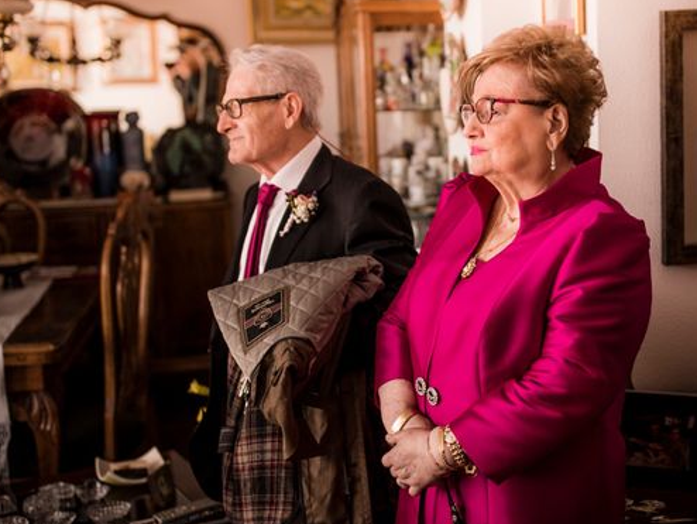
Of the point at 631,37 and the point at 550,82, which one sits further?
the point at 631,37

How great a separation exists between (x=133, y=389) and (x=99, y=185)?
7.11 feet

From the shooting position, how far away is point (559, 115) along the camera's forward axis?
1.44m

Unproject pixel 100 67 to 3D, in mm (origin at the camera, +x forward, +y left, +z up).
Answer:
(4955, 1309, 1031)

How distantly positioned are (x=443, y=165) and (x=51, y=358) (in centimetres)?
159

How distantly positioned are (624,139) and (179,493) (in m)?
1.30

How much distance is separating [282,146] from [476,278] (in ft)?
2.32

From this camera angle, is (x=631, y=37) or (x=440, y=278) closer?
(x=440, y=278)

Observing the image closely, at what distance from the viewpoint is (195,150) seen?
487 centimetres

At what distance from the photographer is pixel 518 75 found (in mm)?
1434

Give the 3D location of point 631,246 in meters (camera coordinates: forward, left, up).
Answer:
(1.38, -0.42, 0.02)

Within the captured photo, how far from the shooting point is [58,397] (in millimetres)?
2775

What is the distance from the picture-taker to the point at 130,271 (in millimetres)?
3026

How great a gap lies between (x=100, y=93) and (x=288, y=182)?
3257 millimetres

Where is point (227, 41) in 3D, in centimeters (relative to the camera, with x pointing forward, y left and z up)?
(495, 64, 117)

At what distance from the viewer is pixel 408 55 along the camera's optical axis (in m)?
3.68

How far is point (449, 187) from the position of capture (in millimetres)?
1746

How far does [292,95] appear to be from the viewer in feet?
6.66

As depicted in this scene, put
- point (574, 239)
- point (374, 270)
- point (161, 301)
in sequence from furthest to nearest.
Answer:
point (161, 301) > point (374, 270) > point (574, 239)

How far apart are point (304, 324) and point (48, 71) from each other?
12.2 ft

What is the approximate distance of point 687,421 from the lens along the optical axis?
6.44 ft

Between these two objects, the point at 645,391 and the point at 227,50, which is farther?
the point at 227,50

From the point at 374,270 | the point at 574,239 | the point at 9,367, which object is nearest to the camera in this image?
the point at 574,239
